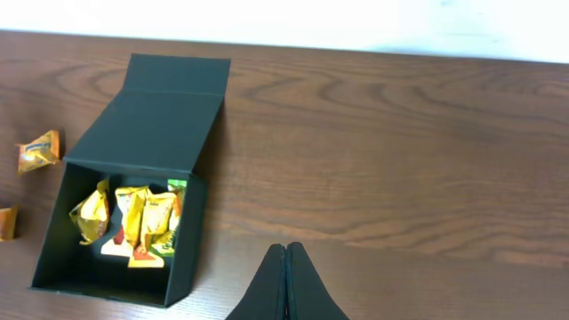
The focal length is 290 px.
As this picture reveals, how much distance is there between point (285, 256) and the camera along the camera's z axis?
81mm

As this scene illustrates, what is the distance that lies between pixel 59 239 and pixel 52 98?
296 millimetres

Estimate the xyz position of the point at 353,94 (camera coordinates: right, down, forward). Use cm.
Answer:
(13.0, -11.6, 52.3)

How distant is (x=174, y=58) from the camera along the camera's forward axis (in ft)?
1.851

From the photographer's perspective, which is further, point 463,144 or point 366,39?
point 366,39

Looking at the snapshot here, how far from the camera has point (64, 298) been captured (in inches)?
18.03

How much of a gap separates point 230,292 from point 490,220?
16.67 inches

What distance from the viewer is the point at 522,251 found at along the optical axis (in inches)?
17.24

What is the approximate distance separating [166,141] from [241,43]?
9.97 inches

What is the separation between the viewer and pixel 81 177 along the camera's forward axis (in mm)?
459

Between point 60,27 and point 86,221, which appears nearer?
point 86,221

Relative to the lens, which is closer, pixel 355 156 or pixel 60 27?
pixel 355 156

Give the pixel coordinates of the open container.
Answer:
(186, 249)

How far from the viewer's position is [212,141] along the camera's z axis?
1.688 ft

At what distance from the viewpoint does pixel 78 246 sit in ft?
1.525

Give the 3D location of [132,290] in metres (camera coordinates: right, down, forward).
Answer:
(-0.232, 0.205, 0.444)

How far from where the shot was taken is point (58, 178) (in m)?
0.512

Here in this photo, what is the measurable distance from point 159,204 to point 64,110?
29.4cm
